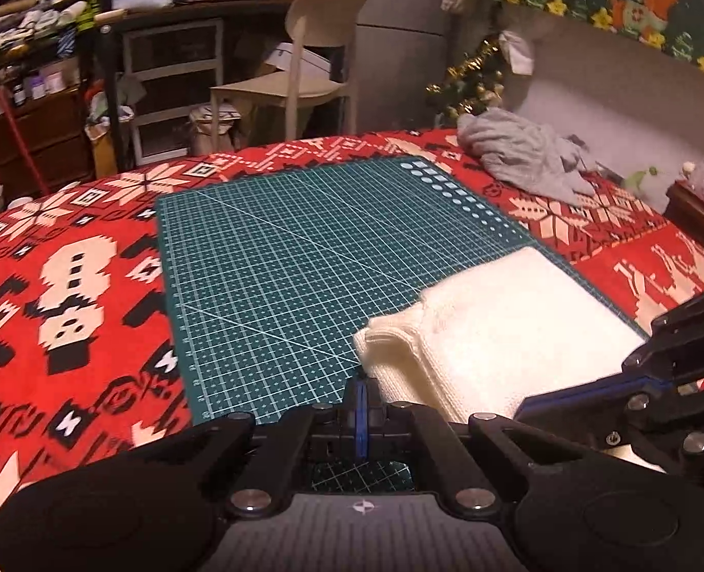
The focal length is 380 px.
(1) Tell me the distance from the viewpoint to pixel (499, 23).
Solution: Depth: 1191 mm.
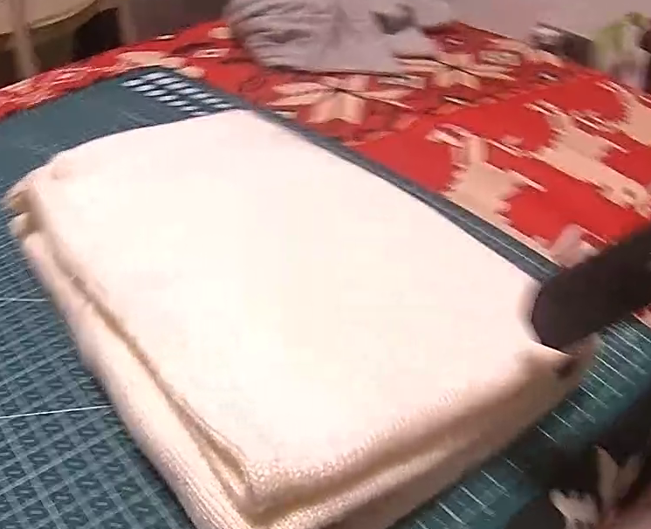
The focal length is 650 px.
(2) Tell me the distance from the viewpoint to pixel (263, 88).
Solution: Depth: 477 mm.
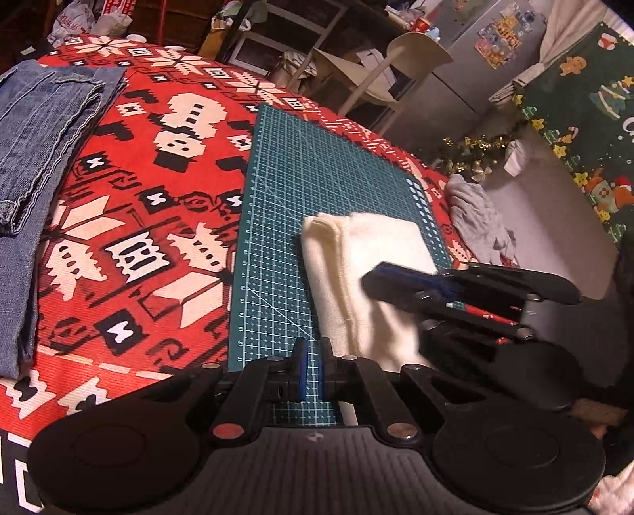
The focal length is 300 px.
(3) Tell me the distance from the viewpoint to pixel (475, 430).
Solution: Depth: 52 mm.
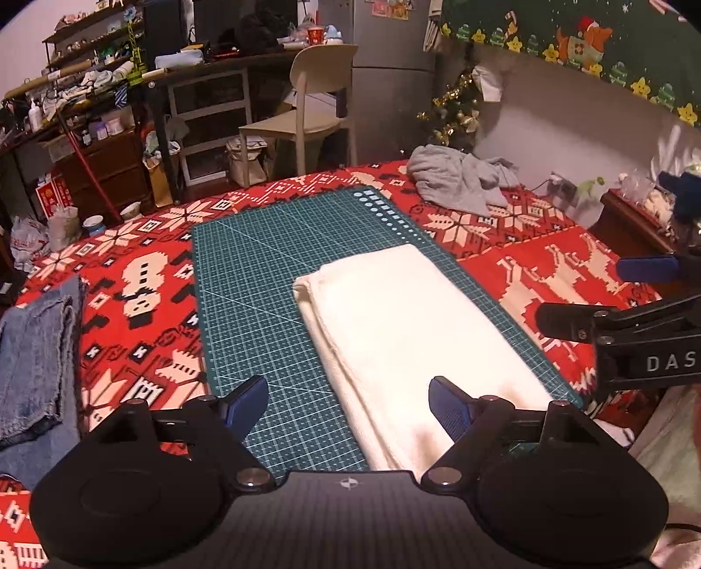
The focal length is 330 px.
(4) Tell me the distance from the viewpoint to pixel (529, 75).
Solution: Depth: 985 mm.
